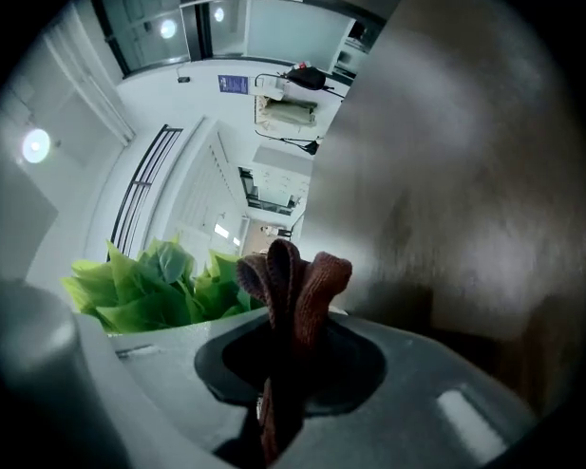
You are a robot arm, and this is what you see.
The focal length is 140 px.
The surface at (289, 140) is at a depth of 2.0 m.
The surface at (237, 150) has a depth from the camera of 2.6 m.
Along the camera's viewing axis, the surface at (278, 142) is 2.3 m out.
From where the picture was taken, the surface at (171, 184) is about 1.6 m away.
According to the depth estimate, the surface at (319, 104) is 1.5 m from the camera.
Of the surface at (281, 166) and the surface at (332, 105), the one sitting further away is the surface at (281, 166).
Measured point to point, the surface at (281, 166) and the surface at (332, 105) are 1.3 m apart.
